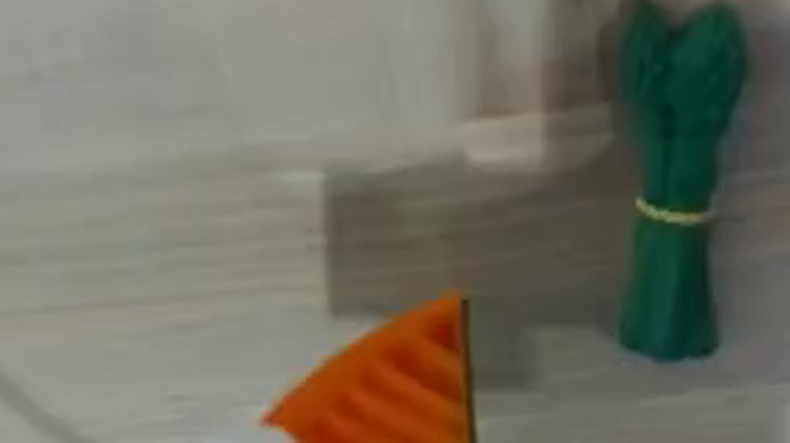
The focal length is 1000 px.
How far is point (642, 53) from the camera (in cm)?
26.8
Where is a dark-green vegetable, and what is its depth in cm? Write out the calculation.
Pixel: (673, 180)
Edge pixels: (682, 15), (682, 359)
Apparent span = 359 - 15 = 344 px
Actual span ≈ 9.5 cm
Depth = focal length · actual span / apparent span = 1000 · 9.5 / 344 = 27.6 cm
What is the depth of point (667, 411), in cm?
30.8
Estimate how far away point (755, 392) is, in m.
0.307
